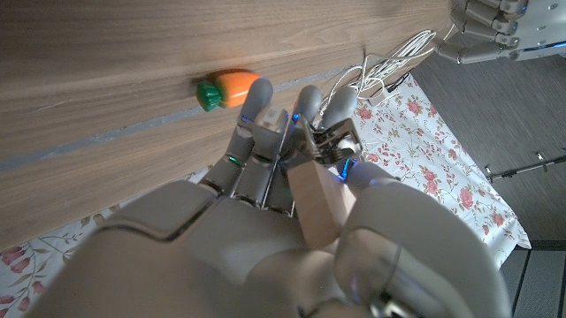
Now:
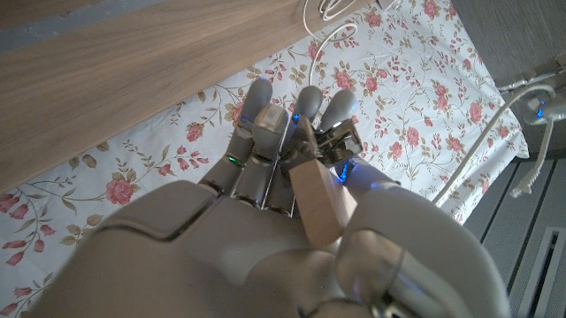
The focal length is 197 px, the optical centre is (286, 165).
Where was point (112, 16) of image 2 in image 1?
[153, 127]
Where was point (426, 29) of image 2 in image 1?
[412, 122]
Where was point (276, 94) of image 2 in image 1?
hidden
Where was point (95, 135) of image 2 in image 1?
[112, 199]
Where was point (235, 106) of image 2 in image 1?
hidden
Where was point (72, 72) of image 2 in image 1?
[112, 159]
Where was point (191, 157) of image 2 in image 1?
hidden
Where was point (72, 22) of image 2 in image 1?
[125, 132]
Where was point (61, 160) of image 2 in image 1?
[76, 218]
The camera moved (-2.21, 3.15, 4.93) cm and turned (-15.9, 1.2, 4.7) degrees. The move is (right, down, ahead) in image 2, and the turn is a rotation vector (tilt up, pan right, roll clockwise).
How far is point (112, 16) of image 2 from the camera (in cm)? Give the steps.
Same point in image 1: (153, 127)
Lens distortion: small, but non-square pixels can throw off triangulation
Estimated depth ≈ 19.3 cm
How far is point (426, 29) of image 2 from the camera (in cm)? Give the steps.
Same point in image 1: (412, 122)
Lens distortion: small, but non-square pixels can throw off triangulation
Estimated depth ≈ 80.1 cm
